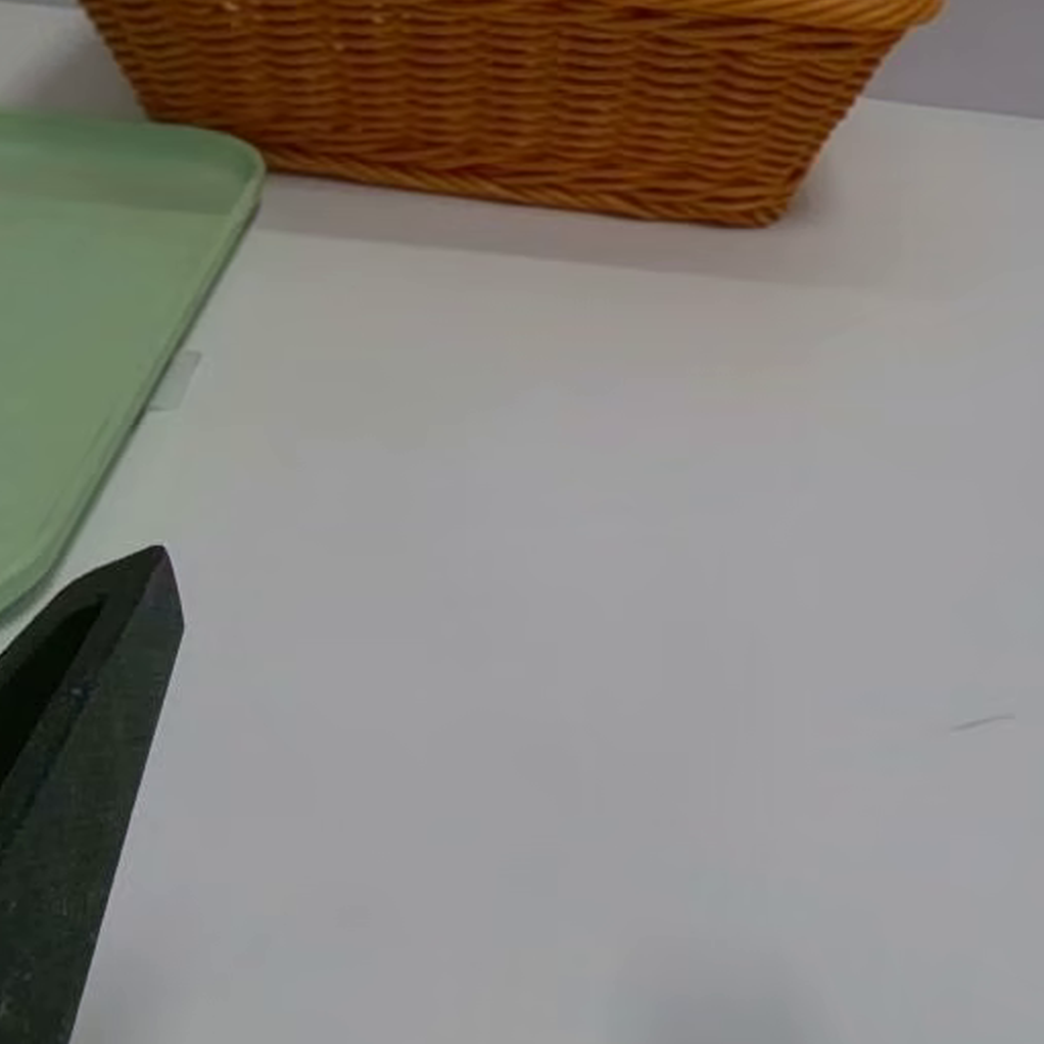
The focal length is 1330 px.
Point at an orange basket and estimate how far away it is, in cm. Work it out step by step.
Pixel: (425, 62)
Endpoints: (119, 63), (879, 63)
Size in pixels = 879 - 119 = 760 px
Real size ≈ 24.6 cm
Depth = focal length × real size / size in pixels = 1330 × 24.6 / 760 = 43.1 cm
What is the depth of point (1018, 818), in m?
0.26
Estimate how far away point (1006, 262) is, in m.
0.47
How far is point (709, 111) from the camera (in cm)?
42.3
